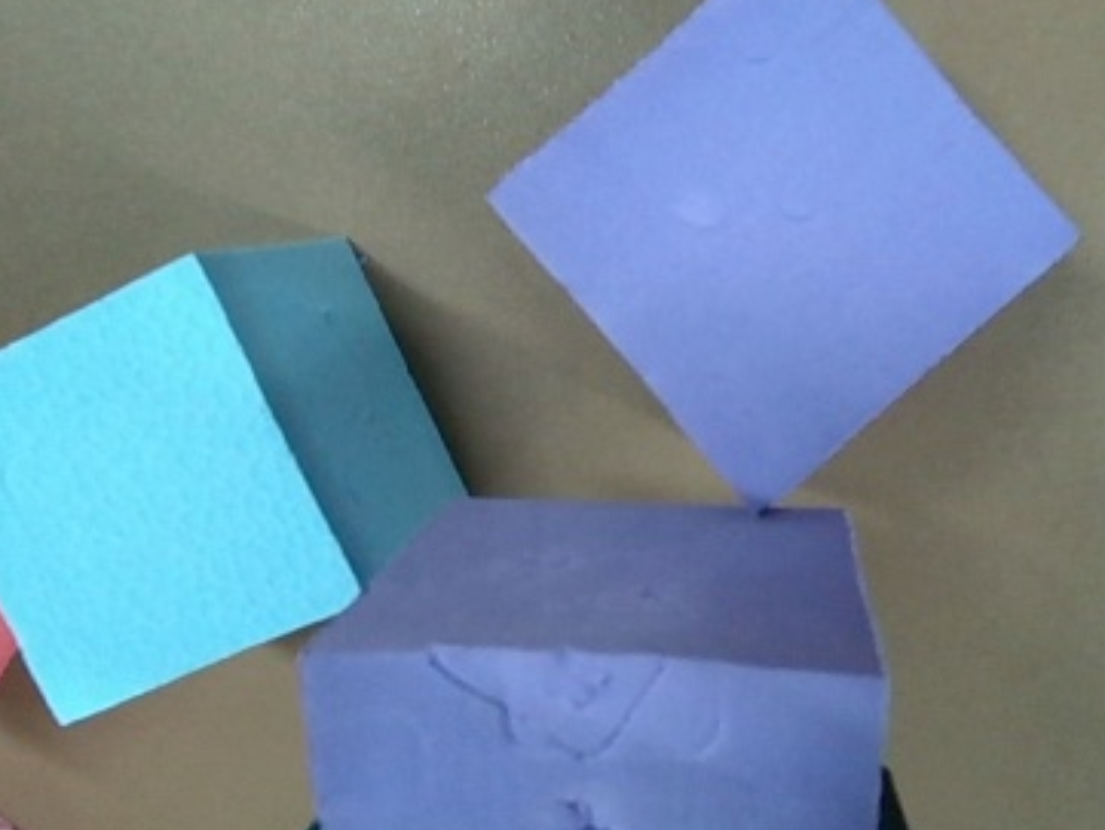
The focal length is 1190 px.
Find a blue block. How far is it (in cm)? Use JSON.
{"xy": [188, 464], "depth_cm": 18.4}
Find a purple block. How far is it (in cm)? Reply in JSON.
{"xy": [598, 721], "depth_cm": 12.0}
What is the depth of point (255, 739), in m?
0.26
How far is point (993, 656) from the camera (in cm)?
24.2
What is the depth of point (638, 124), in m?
0.16
